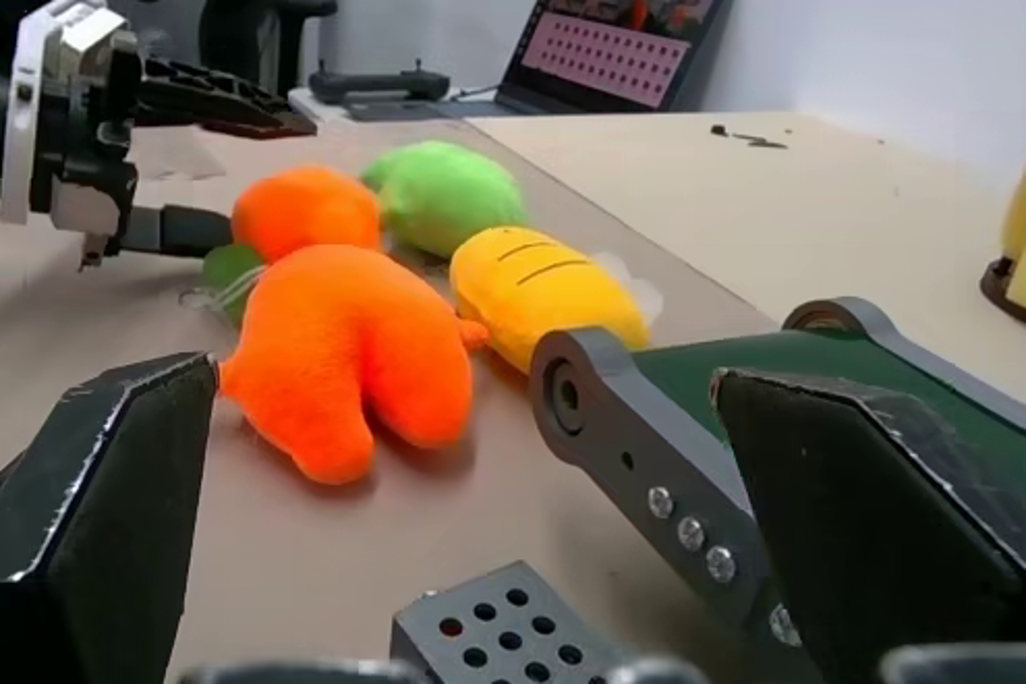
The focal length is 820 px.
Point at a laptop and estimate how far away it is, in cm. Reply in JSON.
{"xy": [620, 27], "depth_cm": 101.4}
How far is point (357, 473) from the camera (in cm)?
27.7
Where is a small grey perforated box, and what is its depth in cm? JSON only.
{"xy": [492, 635], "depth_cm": 19.5}
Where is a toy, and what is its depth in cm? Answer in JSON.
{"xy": [345, 332], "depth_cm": 29.5}
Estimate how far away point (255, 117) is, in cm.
37.0
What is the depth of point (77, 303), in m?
0.37
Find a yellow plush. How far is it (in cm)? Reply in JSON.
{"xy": [523, 282], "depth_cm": 34.3}
